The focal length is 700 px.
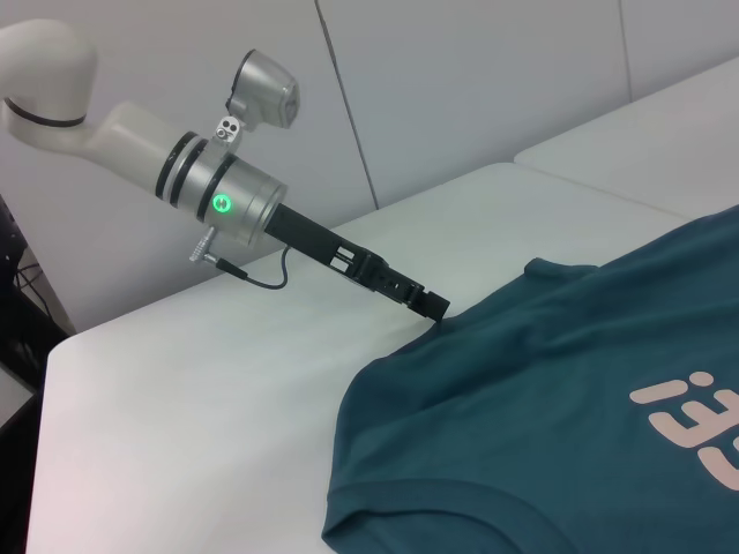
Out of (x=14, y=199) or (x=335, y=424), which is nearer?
(x=335, y=424)

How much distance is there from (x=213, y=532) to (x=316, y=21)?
0.56 m

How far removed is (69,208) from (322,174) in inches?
11.16

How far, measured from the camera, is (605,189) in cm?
72.3

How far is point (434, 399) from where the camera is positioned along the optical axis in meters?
0.48

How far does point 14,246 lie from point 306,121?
99.7 centimetres

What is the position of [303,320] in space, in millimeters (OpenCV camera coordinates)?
(-70, 39, 659)

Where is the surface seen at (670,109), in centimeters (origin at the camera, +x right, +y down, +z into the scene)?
(36.6, -21.2, 88.1)

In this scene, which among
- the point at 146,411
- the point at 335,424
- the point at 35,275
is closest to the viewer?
the point at 335,424

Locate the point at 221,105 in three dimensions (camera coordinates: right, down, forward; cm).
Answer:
(-17.2, -19.1, 77.4)

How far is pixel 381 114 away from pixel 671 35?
0.42 meters

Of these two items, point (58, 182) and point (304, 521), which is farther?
point (58, 182)

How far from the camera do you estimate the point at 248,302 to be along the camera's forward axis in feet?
2.39

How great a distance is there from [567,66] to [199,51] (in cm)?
46.5

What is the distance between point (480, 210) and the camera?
0.77 metres

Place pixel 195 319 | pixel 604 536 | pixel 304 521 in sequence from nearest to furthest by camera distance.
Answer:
pixel 604 536 < pixel 304 521 < pixel 195 319

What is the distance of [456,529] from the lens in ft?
1.25

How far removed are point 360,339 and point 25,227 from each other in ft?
1.35

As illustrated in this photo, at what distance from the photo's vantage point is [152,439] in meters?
0.55

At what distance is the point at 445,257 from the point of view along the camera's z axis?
2.263 ft

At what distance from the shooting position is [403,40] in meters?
0.82

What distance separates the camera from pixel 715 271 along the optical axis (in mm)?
529

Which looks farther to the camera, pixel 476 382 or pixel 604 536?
pixel 476 382
